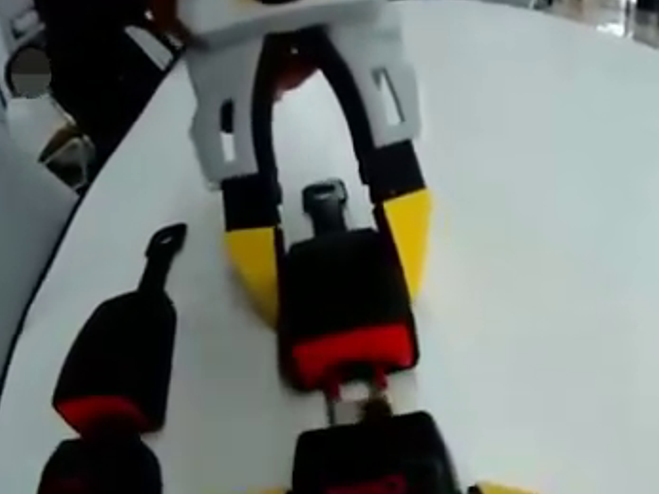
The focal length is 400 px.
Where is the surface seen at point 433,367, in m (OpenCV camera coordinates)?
(0.042, 0.048, 0.153)

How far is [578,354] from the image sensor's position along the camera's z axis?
14.2 centimetres

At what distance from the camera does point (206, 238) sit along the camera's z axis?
25.5cm

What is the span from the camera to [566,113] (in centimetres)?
33.4

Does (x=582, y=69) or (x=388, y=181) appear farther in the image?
(x=582, y=69)

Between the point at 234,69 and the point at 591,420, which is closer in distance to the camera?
the point at 591,420

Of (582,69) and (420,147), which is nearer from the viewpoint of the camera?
(420,147)

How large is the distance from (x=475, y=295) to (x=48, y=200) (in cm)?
41.6

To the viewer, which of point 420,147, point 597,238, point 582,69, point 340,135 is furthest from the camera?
point 582,69

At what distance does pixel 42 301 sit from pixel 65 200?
0.17 meters

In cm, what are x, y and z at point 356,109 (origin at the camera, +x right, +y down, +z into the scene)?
(1.0, -5.9, 16.5)

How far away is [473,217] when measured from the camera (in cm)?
22.2

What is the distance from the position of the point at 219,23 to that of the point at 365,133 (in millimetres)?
76

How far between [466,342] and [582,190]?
15.4 cm

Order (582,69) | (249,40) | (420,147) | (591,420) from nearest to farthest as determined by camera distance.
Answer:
(591,420), (249,40), (420,147), (582,69)

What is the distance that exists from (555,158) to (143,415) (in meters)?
0.31

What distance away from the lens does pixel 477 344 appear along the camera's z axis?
0.16 meters

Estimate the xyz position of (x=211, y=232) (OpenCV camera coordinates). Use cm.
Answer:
(-7.7, -1.1, 25.8)

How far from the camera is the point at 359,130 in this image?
168mm

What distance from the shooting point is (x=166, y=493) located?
12.8 centimetres

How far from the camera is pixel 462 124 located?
0.33 m

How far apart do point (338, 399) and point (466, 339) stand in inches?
2.39

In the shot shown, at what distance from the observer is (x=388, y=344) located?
139 mm
